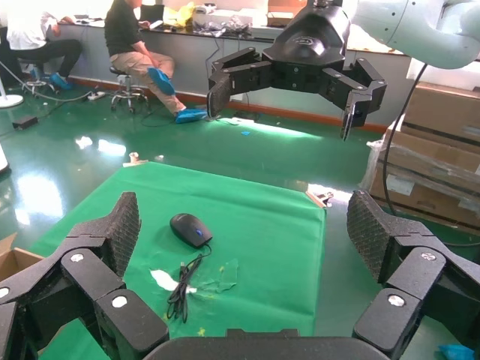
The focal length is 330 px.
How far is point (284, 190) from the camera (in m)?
0.923
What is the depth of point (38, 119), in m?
2.996
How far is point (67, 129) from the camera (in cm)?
284.7
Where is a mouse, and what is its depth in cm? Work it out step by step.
Position in the image: (191, 229)
Endpoints: (181, 239), (200, 220)
Span in pixels = sqrt((200 - 181)^2 + (239 - 220)^2) = 27 px
Actual span: about 6.4 cm
Depth = focal length * actual span / span in pixels = 330 * 6.4 / 27 = 78.2 cm
